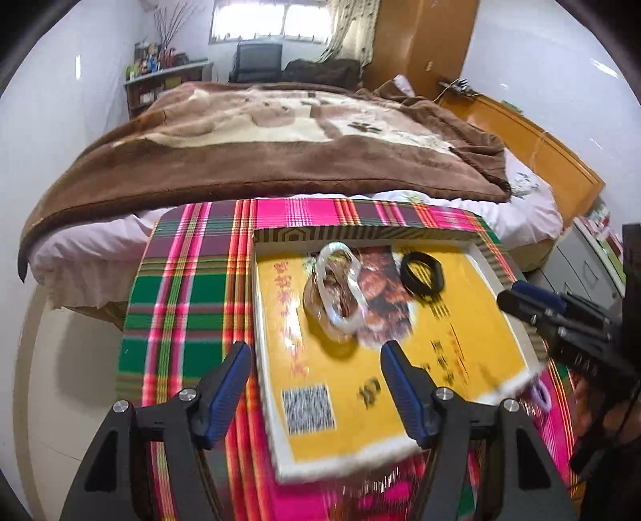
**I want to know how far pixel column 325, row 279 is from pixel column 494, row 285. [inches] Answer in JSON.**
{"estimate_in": 10}

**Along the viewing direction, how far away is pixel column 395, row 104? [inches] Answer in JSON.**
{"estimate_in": 49}

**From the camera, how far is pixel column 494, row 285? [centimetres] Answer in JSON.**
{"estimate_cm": 29}

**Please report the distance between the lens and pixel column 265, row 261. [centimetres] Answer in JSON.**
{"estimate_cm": 27}

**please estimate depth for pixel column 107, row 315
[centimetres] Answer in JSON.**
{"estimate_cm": 38}

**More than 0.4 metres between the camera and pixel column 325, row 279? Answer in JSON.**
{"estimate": false}

